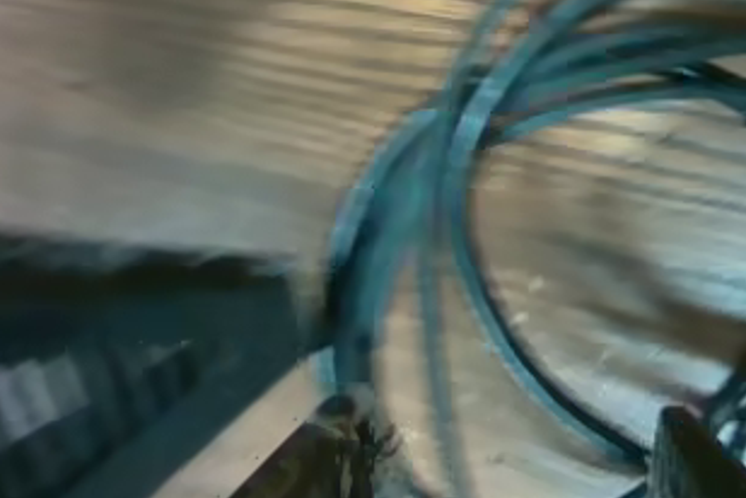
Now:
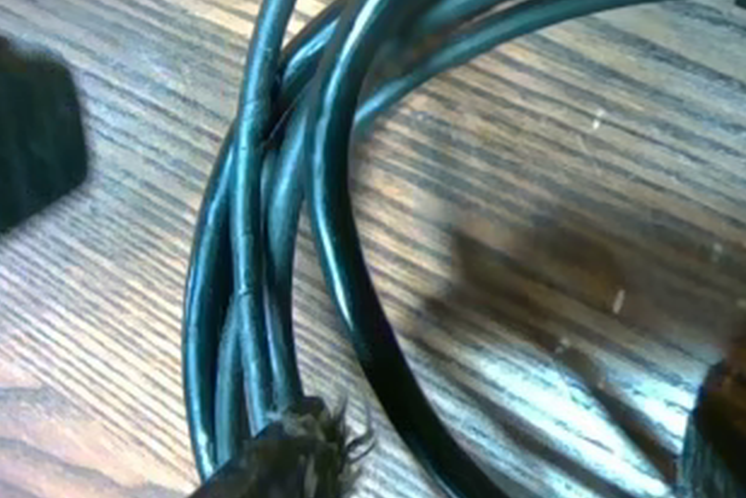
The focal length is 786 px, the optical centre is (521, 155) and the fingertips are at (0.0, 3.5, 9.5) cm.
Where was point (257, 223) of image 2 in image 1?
[351, 284]
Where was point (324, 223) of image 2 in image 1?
[421, 268]
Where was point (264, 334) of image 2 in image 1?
[339, 368]
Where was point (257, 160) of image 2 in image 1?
[351, 250]
